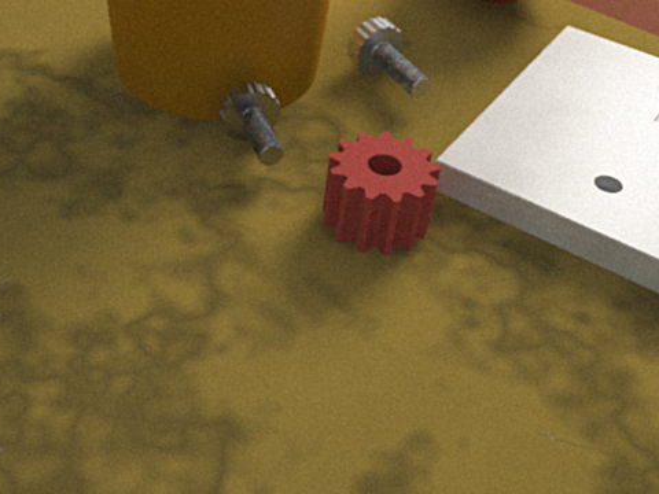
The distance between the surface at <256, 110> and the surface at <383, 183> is 0.055 metres.
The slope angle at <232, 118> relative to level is 90°.
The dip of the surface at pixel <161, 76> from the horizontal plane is 86°.
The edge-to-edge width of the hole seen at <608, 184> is 0.009 metres.
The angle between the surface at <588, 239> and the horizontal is 90°.
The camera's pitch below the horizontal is 43°.
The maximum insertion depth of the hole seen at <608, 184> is 0.004 metres.
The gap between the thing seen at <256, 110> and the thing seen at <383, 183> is 0.017 metres.
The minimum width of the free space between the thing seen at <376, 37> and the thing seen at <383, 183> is 0.040 metres.
